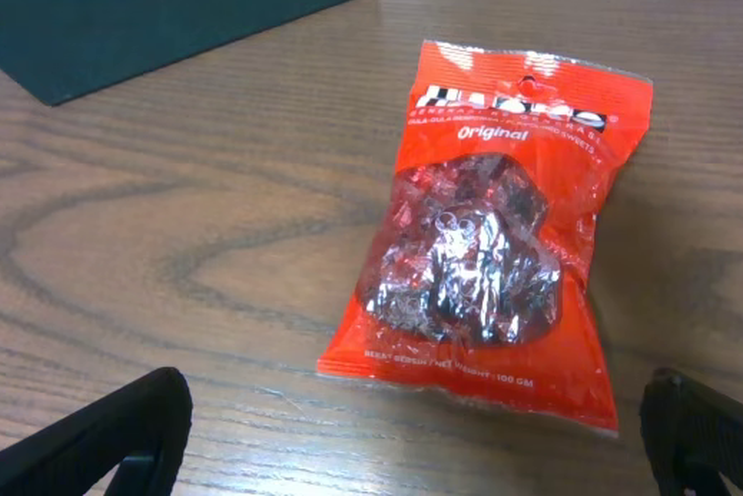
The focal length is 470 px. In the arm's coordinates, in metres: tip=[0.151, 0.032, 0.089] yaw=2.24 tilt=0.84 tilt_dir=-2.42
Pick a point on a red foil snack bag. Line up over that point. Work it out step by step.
Red foil snack bag: pixel (467, 323)
Spot straight below the gripper: (428, 422)
Gap right in the image ≈ 0.016 m
Gap up in the image ≈ 0.033 m
Image right, in the arm's axes = (cos(yaw), sin(yaw)) = (cos(2.24), sin(2.24)) = (-0.620, 0.784)
Image up, in the arm's axes = (-sin(yaw), cos(yaw)) = (-0.784, -0.620)
Move = gap right * image right + gap up * image up = 0.016 * (-0.620, 0.784) + 0.033 * (-0.784, -0.620) = (-0.036, -0.008) m
Target = tip + move = (0.151, 0.032) + (-0.036, -0.008) = (0.115, 0.024) m
Distance to move = sqrt((-0.036)^2 + (-0.008)^2) = 0.037 m
Lined up before moving (within 0.02 m)? 0.037 >= 0.02, so no
